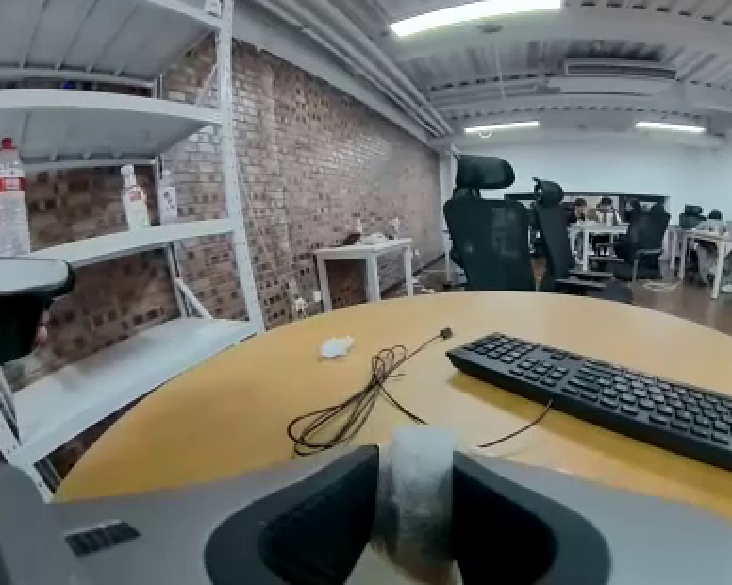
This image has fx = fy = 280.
Which is the more faraway one, the point at [265, 238] or the point at [389, 142]? Answer in a sentence. Answer: Of the pair the point at [265, 238] and the point at [389, 142], the one farther out is the point at [389, 142].
Give the depth of the point at [417, 284] relative to the camera. Answer in a sentence. Answer: In this image, the depth of the point at [417, 284] is roughly 3.87 metres.
What is the depth value of the point at [404, 85]? Tell me briefly. Answer: The point at [404, 85] sits 2.96 metres from the camera.
Between the point at [293, 270] and the point at [525, 70], what's closest to the camera? Answer in a sentence. Answer: Between the point at [293, 270] and the point at [525, 70], the lens is nearest to the point at [293, 270].
What's the depth of the point at [314, 91] in this frame? Tell me briefly. Answer: The depth of the point at [314, 91] is 2.27 metres.
Taking depth into account, what's the distance between the point at [417, 284] and the point at [389, 142]? Answer in a sentence. Answer: The 3D distance between the point at [417, 284] and the point at [389, 142] comes to 1.96 metres.
Based on this photo, what's the distance between the point at [265, 238] and the point at [314, 91]? Answer in a sentence. Answer: The Euclidean distance from the point at [265, 238] to the point at [314, 91] measures 1.43 metres.
Distance of the point at [525, 70] relative to the point at [293, 270]? Answer in a sentence. Answer: In the real scene, the point at [293, 270] and the point at [525, 70] are separated by 3.79 metres, point to point.
